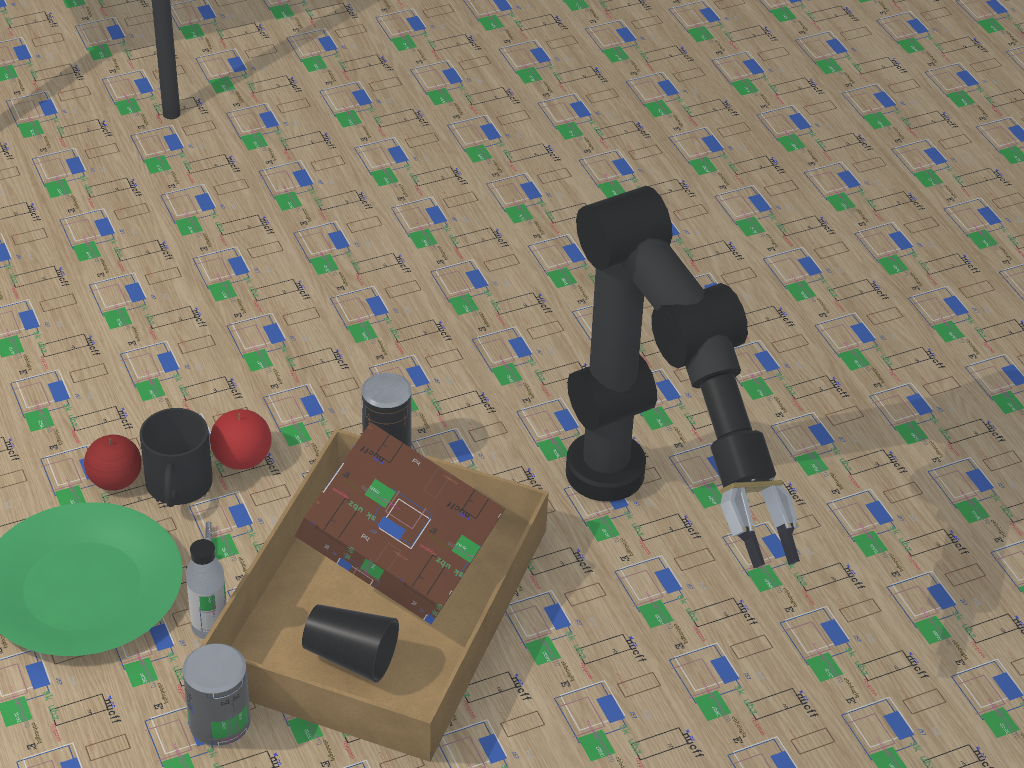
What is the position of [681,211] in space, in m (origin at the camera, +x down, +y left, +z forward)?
(-0.263, -0.258, 3.420)

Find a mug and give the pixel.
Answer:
[176,456]

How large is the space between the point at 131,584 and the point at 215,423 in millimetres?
256

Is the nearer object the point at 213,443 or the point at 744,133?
the point at 213,443

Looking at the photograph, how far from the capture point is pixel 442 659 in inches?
109.52

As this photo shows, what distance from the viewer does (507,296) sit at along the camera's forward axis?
3.270m

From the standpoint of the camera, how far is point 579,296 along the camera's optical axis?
3275 millimetres

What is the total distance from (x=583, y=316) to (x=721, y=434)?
60.5cm

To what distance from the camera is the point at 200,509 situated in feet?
9.688

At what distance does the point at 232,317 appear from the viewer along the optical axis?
3220 mm

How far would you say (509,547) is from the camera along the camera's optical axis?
2917 mm

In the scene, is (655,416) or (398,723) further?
(655,416)

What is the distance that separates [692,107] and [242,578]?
124.8 centimetres

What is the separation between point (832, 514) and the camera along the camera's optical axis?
298.0 cm

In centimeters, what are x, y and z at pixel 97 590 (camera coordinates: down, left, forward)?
(26.2, 52.5, 284.3)

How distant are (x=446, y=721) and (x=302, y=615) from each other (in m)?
0.252

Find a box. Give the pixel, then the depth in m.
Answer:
(399, 522), 2.747 m

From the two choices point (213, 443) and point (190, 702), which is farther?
point (213, 443)

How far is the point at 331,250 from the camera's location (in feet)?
10.930
